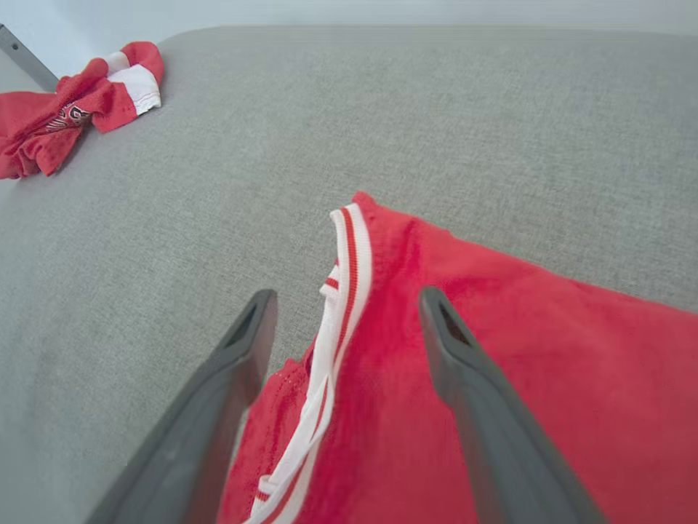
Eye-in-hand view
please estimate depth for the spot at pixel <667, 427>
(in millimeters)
123 millimeters

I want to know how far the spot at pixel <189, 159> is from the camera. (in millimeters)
306 millimeters

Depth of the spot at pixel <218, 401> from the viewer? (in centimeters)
7.0 centimeters

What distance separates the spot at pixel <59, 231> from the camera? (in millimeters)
330 millimeters

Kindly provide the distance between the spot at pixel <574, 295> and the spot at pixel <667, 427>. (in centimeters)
6.1 centimeters

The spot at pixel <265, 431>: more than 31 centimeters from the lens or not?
nope

